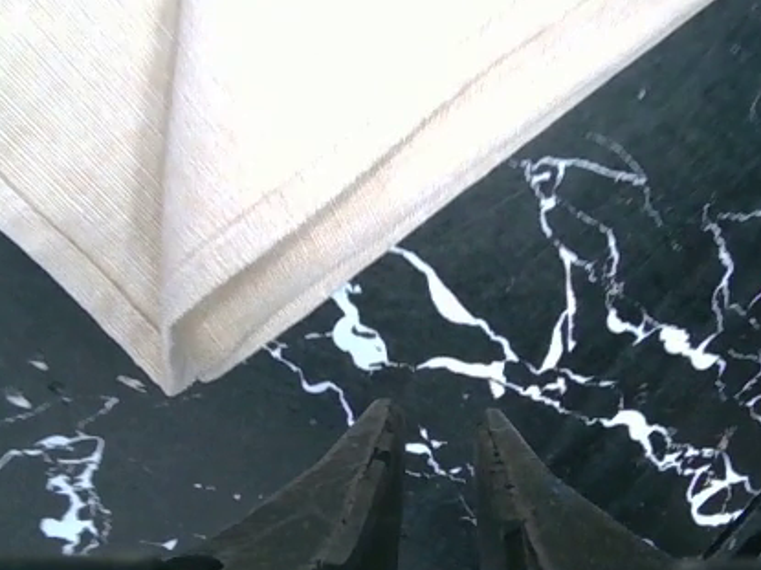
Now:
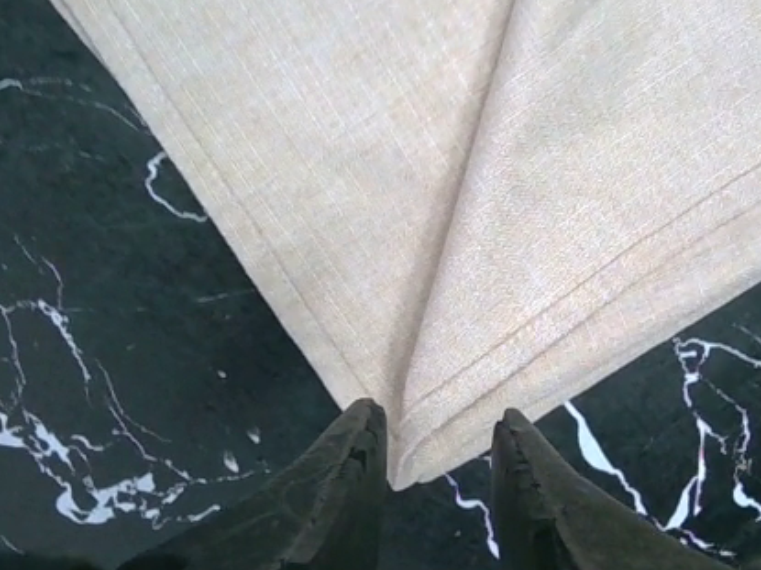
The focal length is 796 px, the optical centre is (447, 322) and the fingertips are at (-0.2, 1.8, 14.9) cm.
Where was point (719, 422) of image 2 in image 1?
[584, 248]
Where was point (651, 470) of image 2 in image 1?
[517, 313]
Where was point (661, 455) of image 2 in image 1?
[525, 295]
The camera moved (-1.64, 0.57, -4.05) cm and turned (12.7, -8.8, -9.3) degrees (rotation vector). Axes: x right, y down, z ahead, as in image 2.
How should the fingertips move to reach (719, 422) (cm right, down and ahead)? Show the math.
Match in image 1: (584, 248)
Lens distortion: small
Corrected for the turn = (584, 248) rotated by (-12.7, 8.8, 9.3) degrees = (712, 460)
Parallax in y = 460 - 422 = 38 px
Pixels from centre = 460 - 322 = 138 px
Depth = (focal length * move down - pixels from centre * move ahead) / parallax = (796 * 0.57 - 138 * (-4.05)) / 38 = (453.72 - (-558.9)) / 38 = 1012.62 / 38 = 26.6 cm
Right of the camera = (x - centre x) * depth / focal length = (719 - 447) * 26.6 / 796 = 9.1 cm
Down from the camera = (y - centre y) * depth / focal length = (422 - 322) * 26.6 / 796 = 3.3 cm
From the fingertips = (right, down, depth) - fingertips = (9.1, 3.3, 26.6) - (-0.2, 1.8, 14.9) = (9.3, 1.5, 11.7) cm
Would closing now pinch that exact spot? no
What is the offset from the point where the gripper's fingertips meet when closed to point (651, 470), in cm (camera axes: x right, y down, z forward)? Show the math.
Match in image 1: (517, 313)
Lens distortion: small
Corrected for the turn = (517, 313) rotated by (-12.7, 8.8, 9.3) degrees = (632, 516)
Parallax in y = 516 - 470 = 46 px
Pixels from centre = 516 - 322 = 194 px
Depth = (focal length * move down - pixels from centre * move ahead) / parallax = (796 * 0.57 - 194 * (-4.05)) / 46 = (453.72 - (-785.7)) / 46 = 1239.42 / 46 = 26.9 cm
Right of the camera = (x - centre x) * depth / focal length = (651 - 447) * 26.9 / 796 = 6.9 cm
Down from the camera = (y - centre y) * depth / focal length = (470 - 322) * 26.9 / 796 = 5.0 cm
From the fingertips = (right, down, depth) - fingertips = (6.9, 5.0, 26.9) - (-0.2, 1.8, 14.9) = (7.1, 3.2, 12.0) cm
Would closing now pinch that exact spot? no
